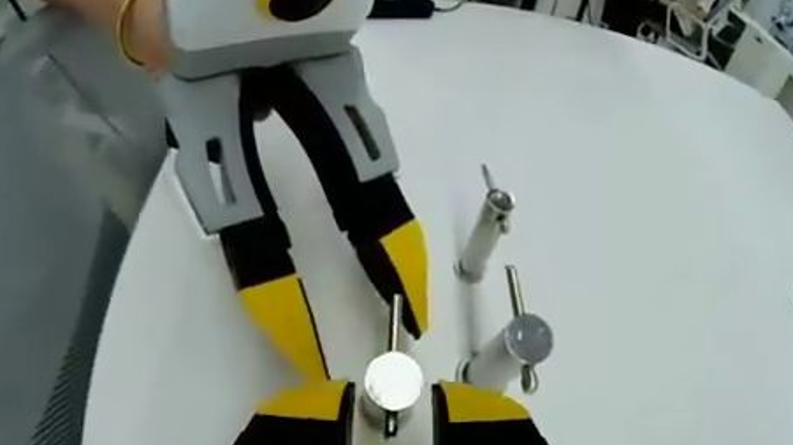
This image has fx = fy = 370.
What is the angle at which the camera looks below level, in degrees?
54
